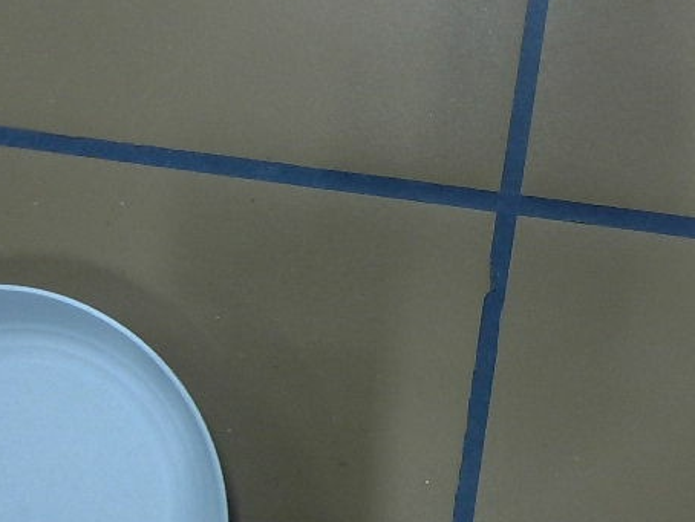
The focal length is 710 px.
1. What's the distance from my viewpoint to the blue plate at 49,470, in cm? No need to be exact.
Depth: 37 cm.
